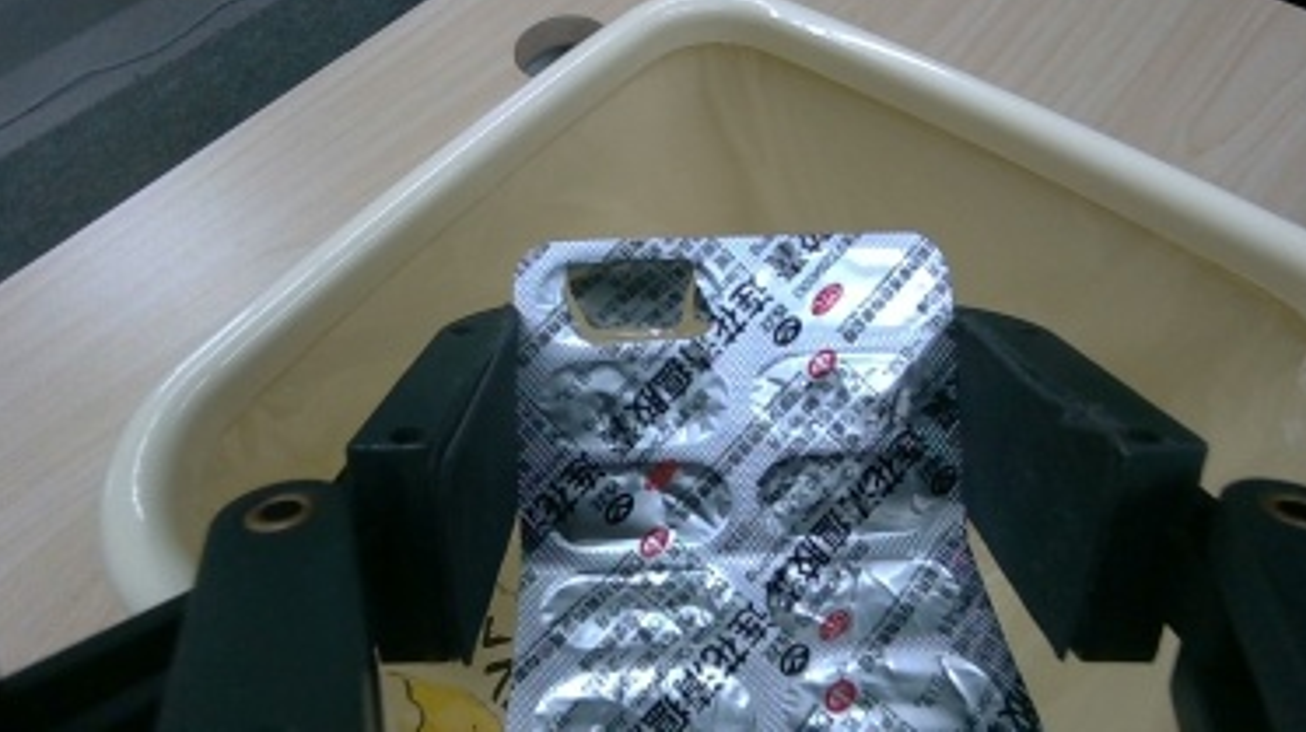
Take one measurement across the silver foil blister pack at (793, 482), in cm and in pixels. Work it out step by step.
True span: about 5.5 cm
Endpoints: (521, 485), (958, 481)
Apparent span = sqrt((958 - 521)^2 + (485 - 481)^2) = 437 px
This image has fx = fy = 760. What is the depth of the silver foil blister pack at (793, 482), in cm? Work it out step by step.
Depth = focal length * true span / apparent span = 760 * 5.5 / 437 = 9.6 cm
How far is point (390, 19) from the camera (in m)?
1.414
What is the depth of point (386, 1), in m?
1.444
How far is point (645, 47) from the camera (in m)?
0.161
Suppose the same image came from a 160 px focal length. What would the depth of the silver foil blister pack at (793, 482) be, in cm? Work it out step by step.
Depth = focal length * true span / apparent span = 160 * 5.5 / 437 = 2.0 cm
